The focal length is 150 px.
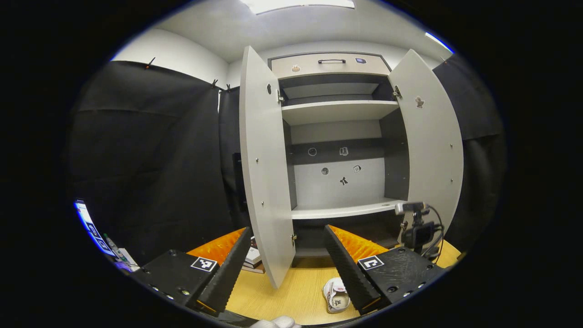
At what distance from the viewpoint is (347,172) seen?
0.634 m

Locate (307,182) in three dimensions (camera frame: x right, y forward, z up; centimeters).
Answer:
(8.4, 66.6, -9.0)

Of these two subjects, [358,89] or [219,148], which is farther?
[219,148]

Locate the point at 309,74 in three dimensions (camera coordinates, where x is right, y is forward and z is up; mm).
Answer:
(76, 454, 398)

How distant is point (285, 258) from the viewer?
1.191 ft

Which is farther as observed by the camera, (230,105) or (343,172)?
(230,105)

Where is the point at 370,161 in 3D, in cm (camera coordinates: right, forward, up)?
(38.2, 61.3, 2.0)

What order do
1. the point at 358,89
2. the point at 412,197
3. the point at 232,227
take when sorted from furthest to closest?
the point at 232,227 > the point at 358,89 > the point at 412,197

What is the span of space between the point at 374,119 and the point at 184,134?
1094 millimetres

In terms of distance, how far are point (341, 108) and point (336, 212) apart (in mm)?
424

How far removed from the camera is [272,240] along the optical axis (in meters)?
0.293

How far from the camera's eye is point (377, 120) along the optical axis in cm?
59.6

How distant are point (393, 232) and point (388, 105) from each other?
588 millimetres

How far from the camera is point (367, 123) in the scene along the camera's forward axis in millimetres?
606

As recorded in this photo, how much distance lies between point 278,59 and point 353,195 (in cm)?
77.7

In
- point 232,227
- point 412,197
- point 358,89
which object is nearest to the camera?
point 412,197

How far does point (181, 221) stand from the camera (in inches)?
25.12

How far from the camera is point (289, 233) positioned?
1.466 feet

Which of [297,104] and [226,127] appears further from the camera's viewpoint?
[226,127]

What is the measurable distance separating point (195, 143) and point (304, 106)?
0.755 metres

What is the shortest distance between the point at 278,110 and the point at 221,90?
974 mm

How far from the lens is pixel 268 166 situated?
322mm

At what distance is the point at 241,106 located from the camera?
0.771ft
